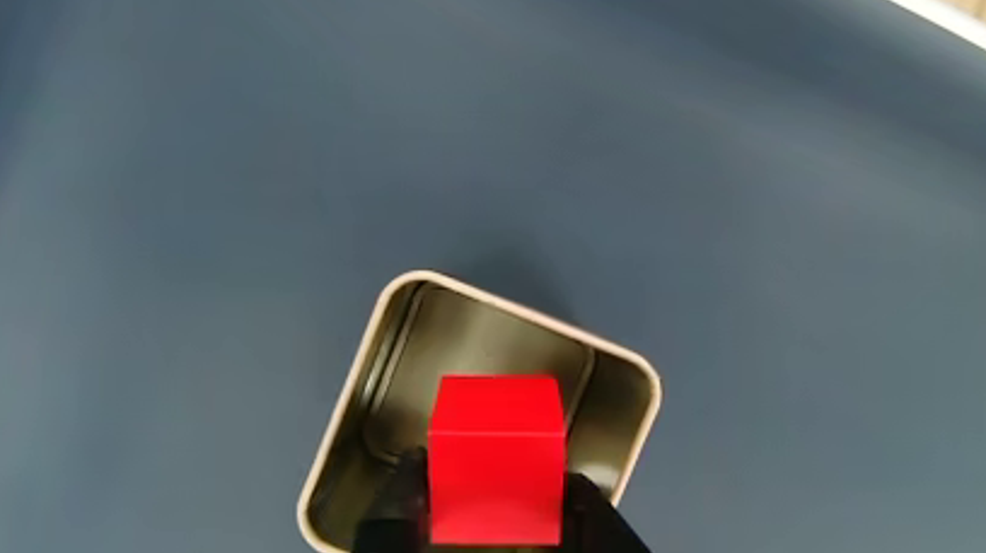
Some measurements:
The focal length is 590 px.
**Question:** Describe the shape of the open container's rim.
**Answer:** The rim is a square with rounded corners.

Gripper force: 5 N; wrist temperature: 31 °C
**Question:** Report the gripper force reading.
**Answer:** The gripper force is 5 N.

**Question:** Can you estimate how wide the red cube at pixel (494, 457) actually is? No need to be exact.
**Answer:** Around 32 millimetres across.

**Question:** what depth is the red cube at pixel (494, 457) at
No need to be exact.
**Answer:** Somewhere near 139 millimetres.

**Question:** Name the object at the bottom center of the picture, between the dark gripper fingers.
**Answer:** A red block

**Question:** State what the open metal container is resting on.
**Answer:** A blue-grey surface

